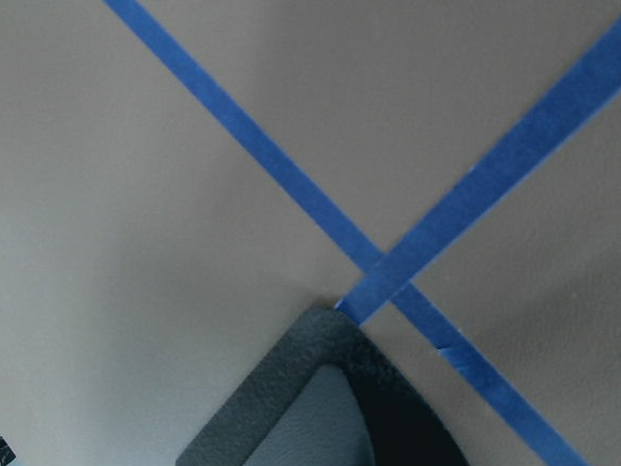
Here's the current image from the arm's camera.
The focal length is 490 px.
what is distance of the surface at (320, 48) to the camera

13.4 centimetres.

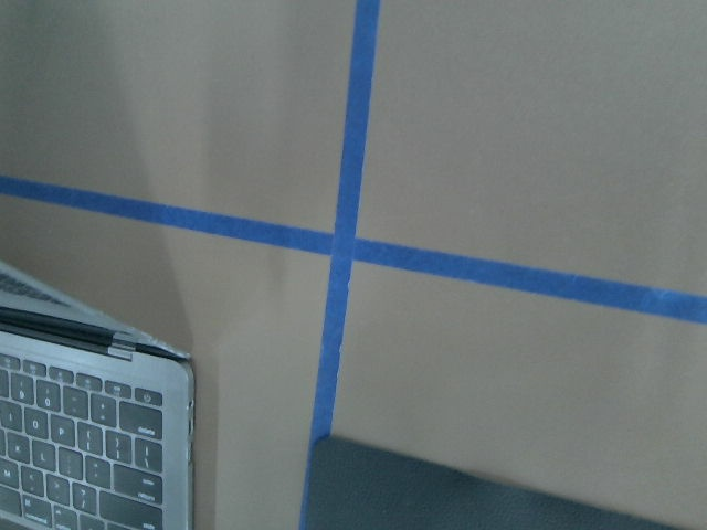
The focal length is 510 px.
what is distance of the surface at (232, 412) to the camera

25.3 centimetres.

